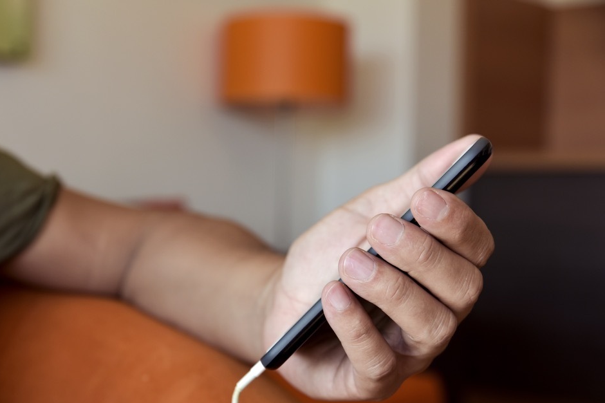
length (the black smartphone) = 140 mm
